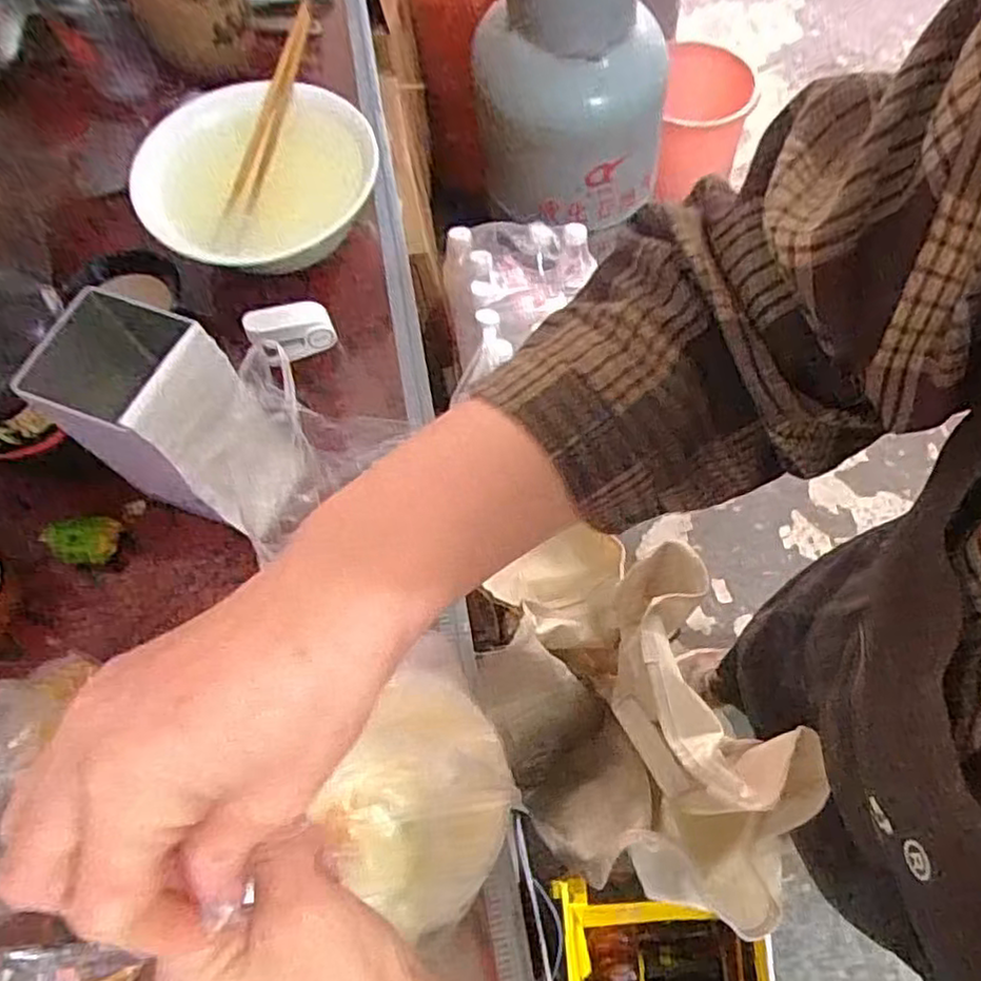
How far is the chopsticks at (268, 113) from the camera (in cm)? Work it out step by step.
Opposite edges: (309, 6), (225, 236)
Physical size ≈ 20.4 cm
Size in pixels = √((309 - 225)² + (236 - 6)²) = 245 px
Focal length ≈ 710 px
Depth = focal length × physical size / size in pixels = 710 × 20.4 / 245 = 59.1 cm
